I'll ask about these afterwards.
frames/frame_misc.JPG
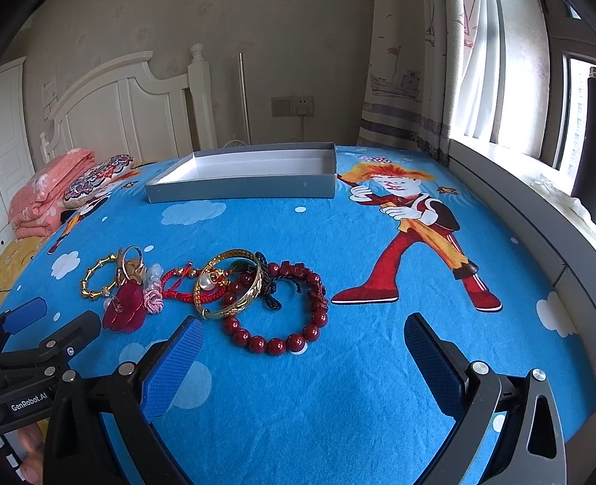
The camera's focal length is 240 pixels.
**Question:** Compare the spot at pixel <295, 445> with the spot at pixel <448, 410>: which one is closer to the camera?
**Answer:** The spot at pixel <448, 410>.

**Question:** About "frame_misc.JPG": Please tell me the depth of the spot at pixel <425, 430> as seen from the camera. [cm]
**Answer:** Roughly 8.8 cm.

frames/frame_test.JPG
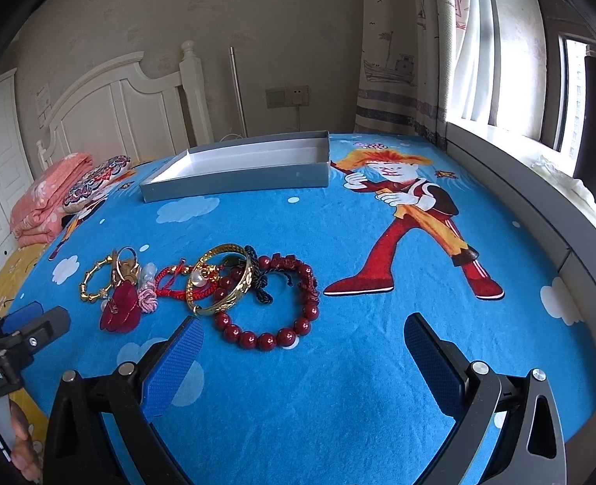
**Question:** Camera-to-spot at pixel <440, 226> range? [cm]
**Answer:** Roughly 21.1 cm.

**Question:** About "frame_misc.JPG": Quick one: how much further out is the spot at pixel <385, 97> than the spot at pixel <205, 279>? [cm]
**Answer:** Roughly 39.7 cm.

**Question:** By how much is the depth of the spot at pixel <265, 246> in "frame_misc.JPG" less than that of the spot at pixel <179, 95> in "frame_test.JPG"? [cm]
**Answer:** 59.5 cm.

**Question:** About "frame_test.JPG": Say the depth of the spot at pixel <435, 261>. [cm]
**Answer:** Roughly 17.6 cm.

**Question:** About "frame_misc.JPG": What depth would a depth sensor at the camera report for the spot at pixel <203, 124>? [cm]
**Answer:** Roughly 88.2 cm.

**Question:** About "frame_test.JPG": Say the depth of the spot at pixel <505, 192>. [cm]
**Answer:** Roughly 23.3 cm.

